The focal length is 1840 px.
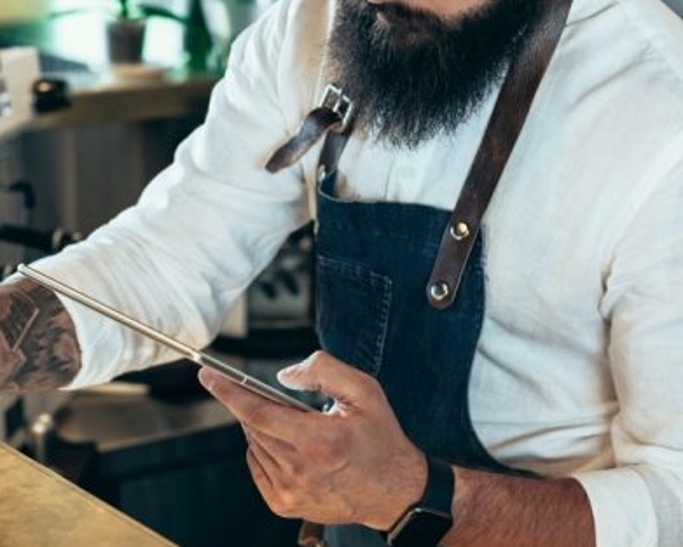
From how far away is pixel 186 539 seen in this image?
3030 mm

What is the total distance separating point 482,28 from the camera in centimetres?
170

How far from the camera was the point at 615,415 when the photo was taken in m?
1.75

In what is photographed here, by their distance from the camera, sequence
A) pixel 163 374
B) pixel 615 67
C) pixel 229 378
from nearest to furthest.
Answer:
pixel 229 378
pixel 615 67
pixel 163 374

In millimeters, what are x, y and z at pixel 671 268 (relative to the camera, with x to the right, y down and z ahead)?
(285, -5, 1603)

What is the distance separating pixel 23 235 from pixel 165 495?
67 cm

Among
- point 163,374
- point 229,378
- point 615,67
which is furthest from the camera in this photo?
point 163,374

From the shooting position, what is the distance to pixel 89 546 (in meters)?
1.35

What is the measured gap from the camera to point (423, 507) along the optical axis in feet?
5.02

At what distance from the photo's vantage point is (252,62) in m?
1.96

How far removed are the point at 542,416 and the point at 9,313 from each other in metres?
0.52

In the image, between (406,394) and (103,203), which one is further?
(103,203)

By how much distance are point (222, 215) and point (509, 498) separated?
522 mm

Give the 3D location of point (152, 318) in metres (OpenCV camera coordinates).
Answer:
(-0.19, 0.05, 1.89)

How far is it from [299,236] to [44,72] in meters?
1.45

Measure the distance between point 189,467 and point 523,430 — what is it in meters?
1.29

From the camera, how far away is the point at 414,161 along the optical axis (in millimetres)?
1809

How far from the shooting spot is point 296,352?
10.2 ft

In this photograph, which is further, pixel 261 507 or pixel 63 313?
pixel 261 507

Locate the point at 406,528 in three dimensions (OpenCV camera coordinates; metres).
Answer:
(0.05, 0.21, 1.53)

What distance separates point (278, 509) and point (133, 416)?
60.0 inches

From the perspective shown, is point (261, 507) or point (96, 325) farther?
point (261, 507)

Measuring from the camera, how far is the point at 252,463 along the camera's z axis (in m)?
1.51
